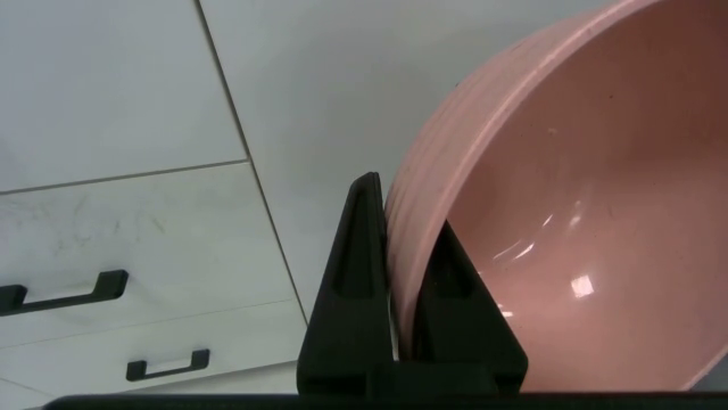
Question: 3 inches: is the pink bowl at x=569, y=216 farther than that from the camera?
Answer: Yep

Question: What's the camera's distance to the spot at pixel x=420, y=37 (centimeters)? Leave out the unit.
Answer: 17.1

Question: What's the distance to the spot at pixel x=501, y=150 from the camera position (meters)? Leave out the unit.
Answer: 0.141

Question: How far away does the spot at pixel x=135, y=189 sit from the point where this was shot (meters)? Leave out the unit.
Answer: 0.204

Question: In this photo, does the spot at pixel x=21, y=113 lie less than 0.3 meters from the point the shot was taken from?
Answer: Yep

